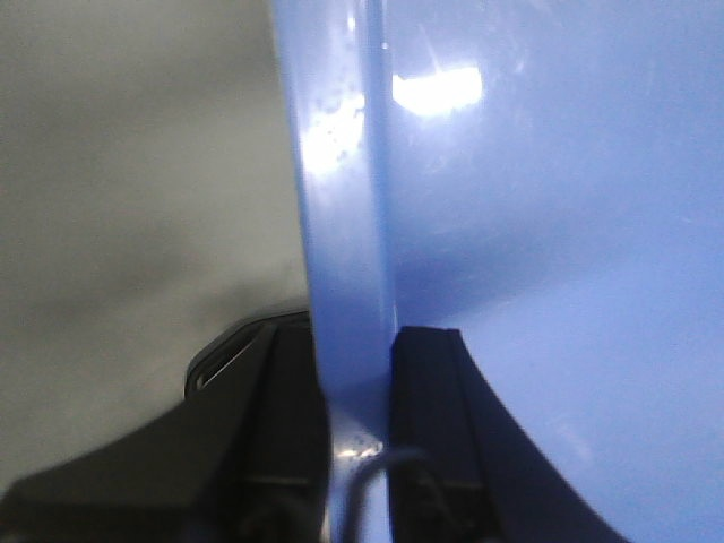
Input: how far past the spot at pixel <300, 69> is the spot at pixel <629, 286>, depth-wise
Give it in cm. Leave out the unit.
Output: 7.7
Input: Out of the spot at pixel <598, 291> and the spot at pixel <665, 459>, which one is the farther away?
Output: spot at pixel <665, 459>
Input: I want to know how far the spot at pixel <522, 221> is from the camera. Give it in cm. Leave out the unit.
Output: 13.7
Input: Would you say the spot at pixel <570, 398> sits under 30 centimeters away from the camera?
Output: Yes.
